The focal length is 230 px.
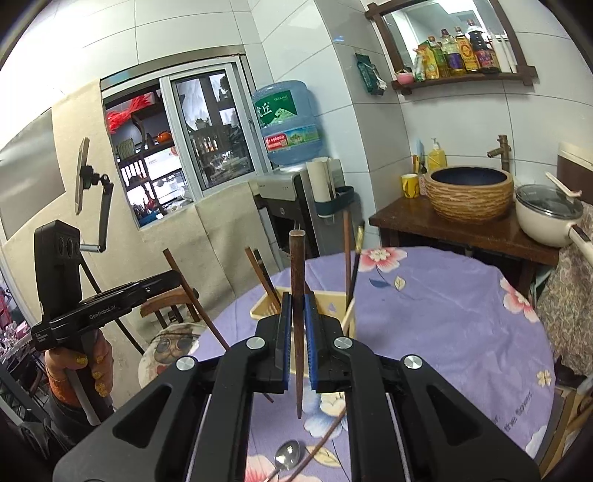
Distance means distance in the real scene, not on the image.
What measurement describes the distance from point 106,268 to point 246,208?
0.79m

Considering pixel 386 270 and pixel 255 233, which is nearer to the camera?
pixel 386 270

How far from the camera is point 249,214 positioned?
1.17 metres

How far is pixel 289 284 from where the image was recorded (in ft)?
2.03

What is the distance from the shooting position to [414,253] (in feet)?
1.93

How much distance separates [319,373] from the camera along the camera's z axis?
0.215 feet

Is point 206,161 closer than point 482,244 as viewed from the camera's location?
No

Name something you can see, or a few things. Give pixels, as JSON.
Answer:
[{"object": "spoon", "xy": [289, 454]}, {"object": "loose chopstick", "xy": [326, 438]}]

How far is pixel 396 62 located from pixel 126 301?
1.33 m

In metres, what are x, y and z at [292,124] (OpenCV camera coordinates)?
(-0.015, -0.483, 0.871)

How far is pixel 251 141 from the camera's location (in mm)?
1125

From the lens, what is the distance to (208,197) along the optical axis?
1.03 metres

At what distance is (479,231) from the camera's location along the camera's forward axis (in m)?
0.56

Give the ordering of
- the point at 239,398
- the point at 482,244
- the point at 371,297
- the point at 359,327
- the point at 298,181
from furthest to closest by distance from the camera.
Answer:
the point at 298,181, the point at 482,244, the point at 371,297, the point at 359,327, the point at 239,398

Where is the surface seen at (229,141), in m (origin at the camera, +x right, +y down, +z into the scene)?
(-0.363, -0.533, 1.122)

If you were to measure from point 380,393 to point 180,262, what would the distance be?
3.666 ft

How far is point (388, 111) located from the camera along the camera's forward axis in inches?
36.18

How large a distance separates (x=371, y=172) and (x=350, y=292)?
29.87 inches
